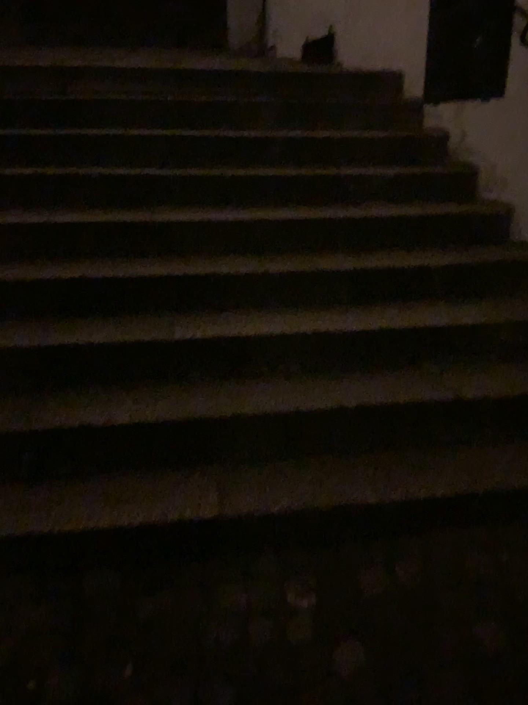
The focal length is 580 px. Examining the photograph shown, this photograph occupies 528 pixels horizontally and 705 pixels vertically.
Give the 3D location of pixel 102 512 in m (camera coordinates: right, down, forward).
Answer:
(-0.46, 0.48, 1.68)

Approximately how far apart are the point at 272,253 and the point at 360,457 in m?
0.96

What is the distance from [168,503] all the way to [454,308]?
138 cm

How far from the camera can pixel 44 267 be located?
8.03ft

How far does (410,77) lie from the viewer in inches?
142

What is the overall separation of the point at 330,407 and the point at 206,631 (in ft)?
2.63

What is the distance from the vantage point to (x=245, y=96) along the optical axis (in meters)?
3.33

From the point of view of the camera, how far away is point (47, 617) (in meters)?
1.48

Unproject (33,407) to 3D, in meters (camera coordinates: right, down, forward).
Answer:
(-0.75, 0.21, 1.91)

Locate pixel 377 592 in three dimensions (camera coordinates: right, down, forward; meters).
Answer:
(0.31, 0.66, 1.57)

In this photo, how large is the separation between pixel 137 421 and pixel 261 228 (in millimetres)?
1115

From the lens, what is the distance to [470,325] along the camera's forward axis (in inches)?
92.4

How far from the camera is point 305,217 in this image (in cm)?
267

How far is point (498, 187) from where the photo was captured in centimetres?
283

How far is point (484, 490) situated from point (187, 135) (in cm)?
238

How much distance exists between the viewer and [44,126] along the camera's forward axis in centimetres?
311

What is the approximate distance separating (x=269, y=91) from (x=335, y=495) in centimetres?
248

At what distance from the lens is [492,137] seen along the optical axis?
9.26 ft
